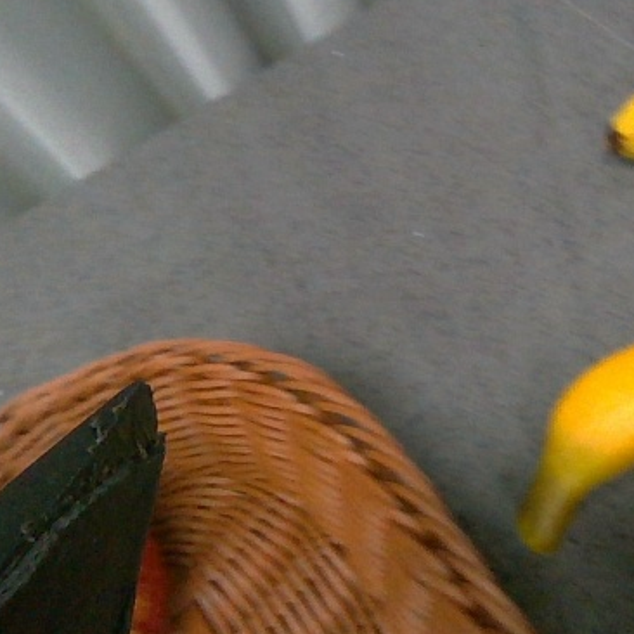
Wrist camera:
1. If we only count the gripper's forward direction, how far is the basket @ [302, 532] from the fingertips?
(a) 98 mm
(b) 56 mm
a
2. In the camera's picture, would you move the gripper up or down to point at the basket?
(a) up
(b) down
b
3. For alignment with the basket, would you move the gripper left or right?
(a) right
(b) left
b
